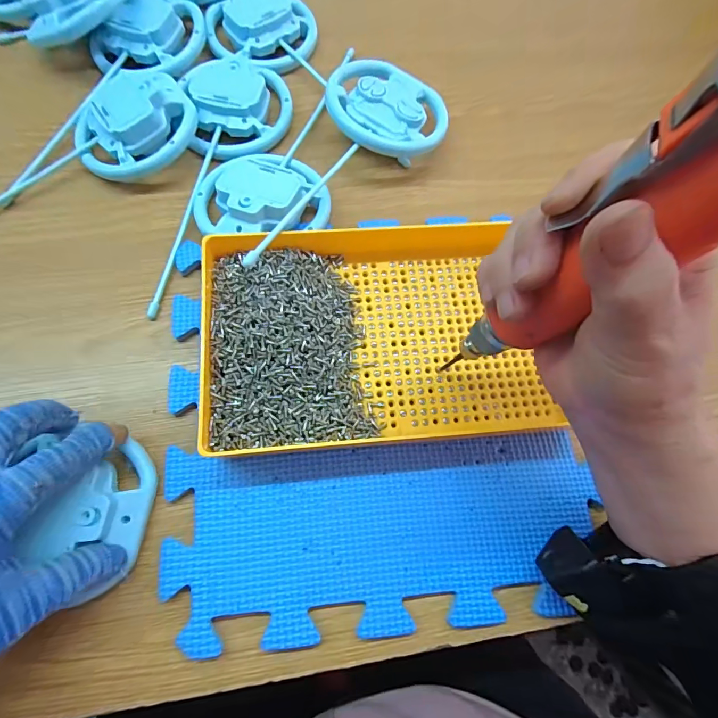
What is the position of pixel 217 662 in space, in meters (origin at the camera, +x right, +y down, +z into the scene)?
(-0.082, 0.176, 0.231)

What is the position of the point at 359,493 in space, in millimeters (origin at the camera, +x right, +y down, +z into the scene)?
(0, 87, 262)

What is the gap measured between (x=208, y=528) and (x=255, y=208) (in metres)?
0.219

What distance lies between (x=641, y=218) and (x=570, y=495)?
214 millimetres

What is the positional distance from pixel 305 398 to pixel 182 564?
0.401 ft

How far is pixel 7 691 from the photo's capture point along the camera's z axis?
0.700 ft

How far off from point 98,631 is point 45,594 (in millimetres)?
58

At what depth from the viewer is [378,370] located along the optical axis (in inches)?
11.02

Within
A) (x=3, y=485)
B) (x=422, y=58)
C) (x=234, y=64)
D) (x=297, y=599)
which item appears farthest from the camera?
(x=422, y=58)

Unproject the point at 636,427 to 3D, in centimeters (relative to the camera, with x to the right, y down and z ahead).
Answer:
(11.7, 2.9, 17.7)

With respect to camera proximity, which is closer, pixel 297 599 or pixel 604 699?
pixel 297 599

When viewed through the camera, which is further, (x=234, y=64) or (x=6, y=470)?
(x=234, y=64)

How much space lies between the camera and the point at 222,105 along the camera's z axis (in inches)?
13.45

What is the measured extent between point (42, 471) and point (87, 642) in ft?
0.364

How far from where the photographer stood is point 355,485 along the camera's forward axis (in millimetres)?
264

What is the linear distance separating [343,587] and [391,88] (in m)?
0.389

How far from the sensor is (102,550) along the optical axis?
222 mm

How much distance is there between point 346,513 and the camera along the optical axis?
25.8cm

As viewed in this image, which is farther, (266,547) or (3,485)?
(266,547)

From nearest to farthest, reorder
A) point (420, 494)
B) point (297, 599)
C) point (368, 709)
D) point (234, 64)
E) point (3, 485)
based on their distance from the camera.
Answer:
point (3, 485) → point (297, 599) → point (420, 494) → point (368, 709) → point (234, 64)

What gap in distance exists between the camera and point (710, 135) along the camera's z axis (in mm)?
105

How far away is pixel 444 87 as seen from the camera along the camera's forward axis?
412 mm

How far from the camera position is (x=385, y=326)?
291 mm
